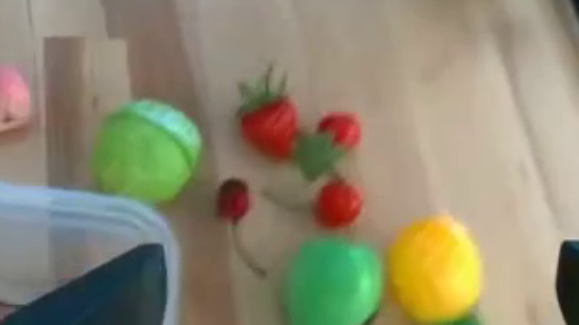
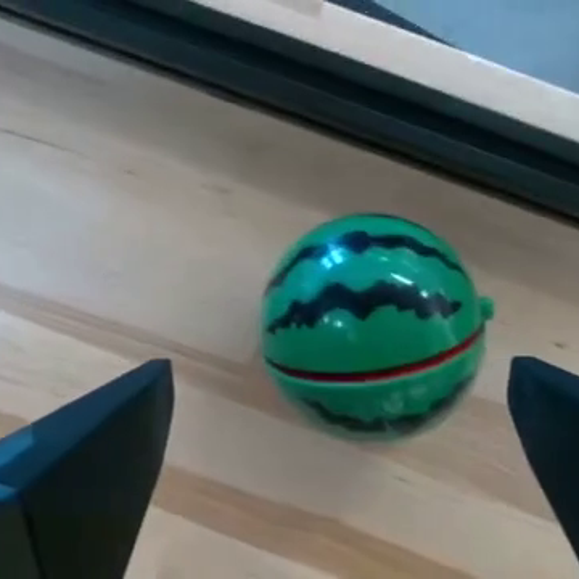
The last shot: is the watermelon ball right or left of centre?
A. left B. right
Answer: B
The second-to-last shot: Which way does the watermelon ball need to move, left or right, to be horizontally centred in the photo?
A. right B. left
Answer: A
